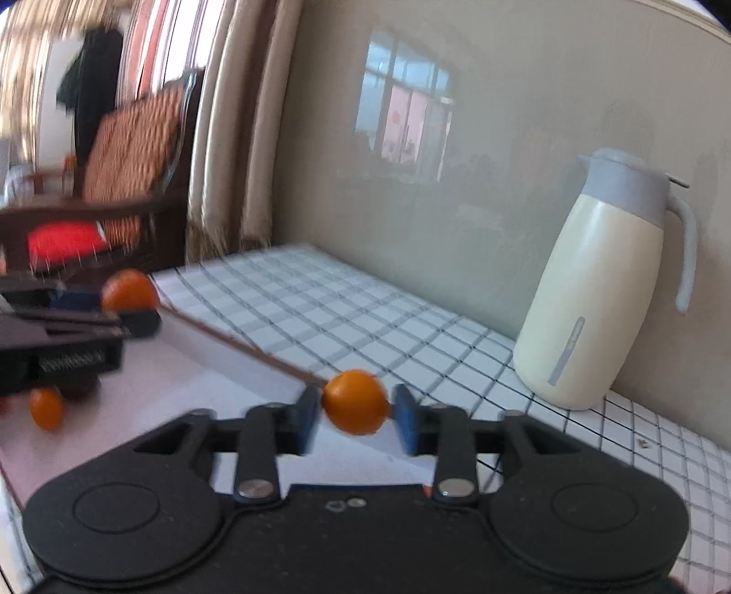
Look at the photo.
The width across the round orange fruit at pixel (354, 399) works out to 3.0 centimeters.
The distance between the camera and the round orange fruit at pixel (354, 399) comes out to 14.1 centimeters.
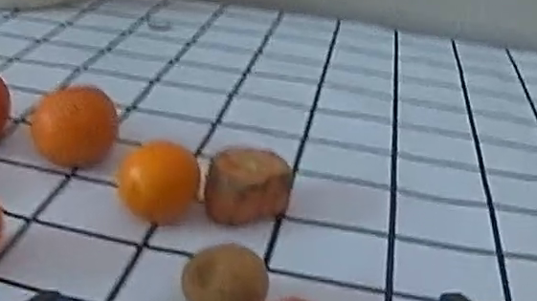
The width across the orange at pixel (72, 125) works out to 4.0 centimeters.
The distance between the camera and the orange at pixel (72, 125) comes out to 30.8 centimeters.
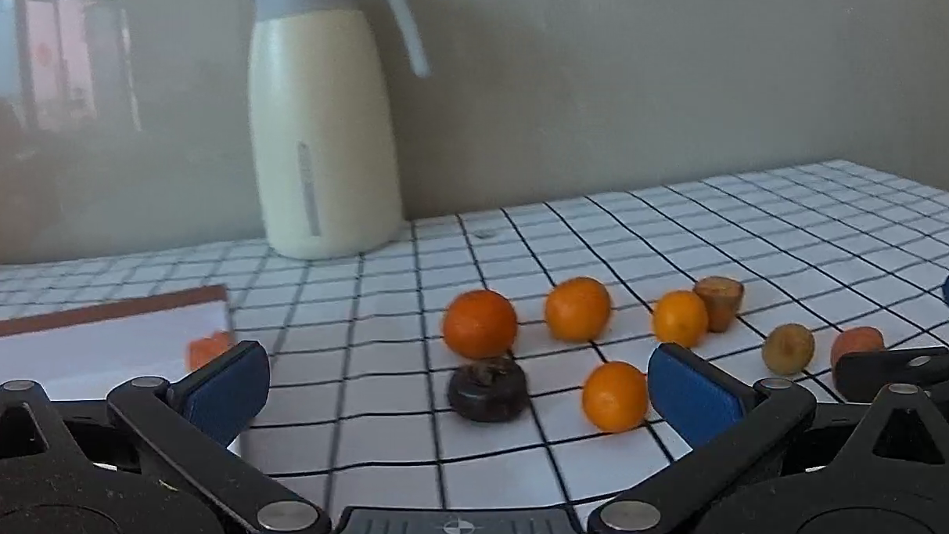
The width across the dark round fruit at pixel (483, 391) works out to 3.8 centimeters.
The distance between the camera and the cream thermos jug comes out to 49.2 centimeters.
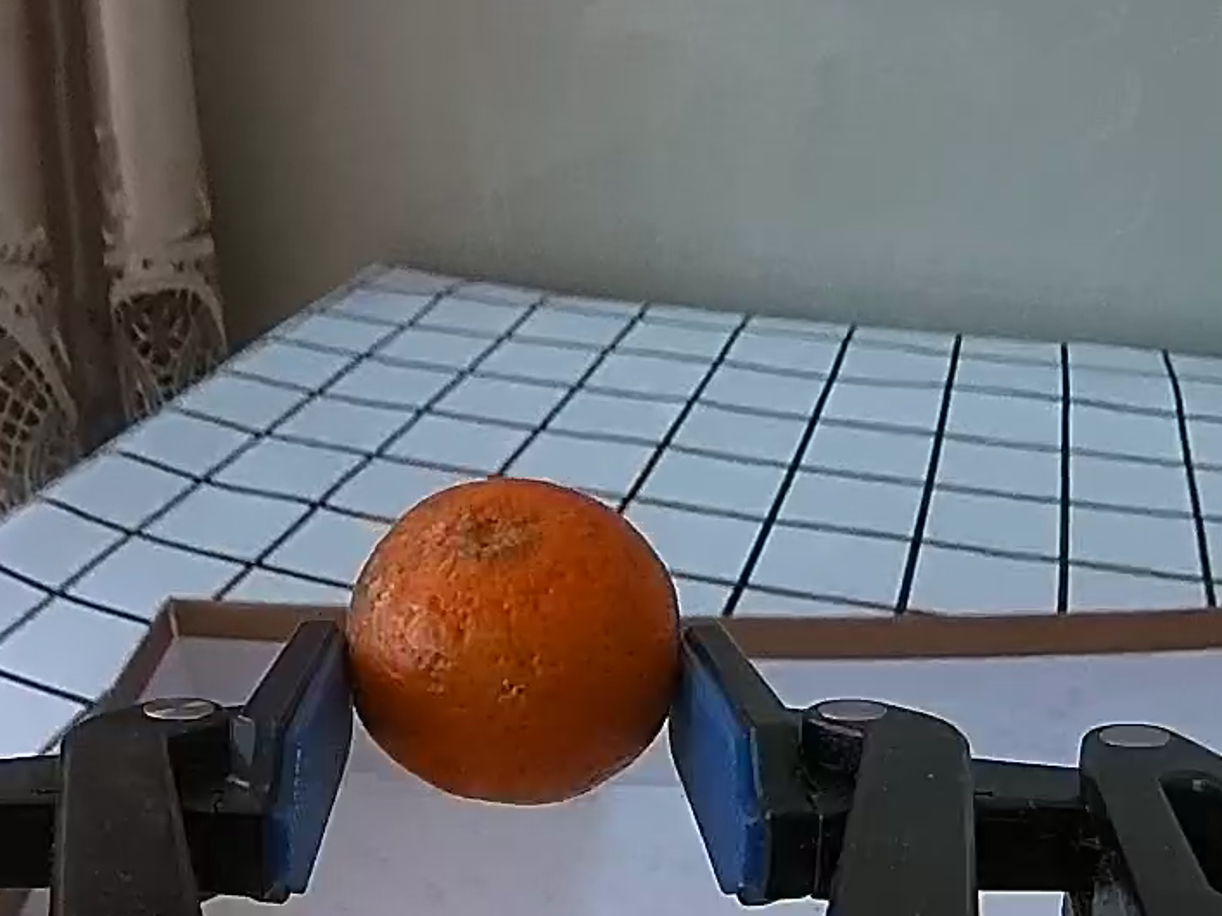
The width across the whole orange mandarin at pixel (510, 628) works out to 3.7 centimeters.
The distance between the camera and the whole orange mandarin at pixel (510, 628) comes out to 13.7 centimeters.
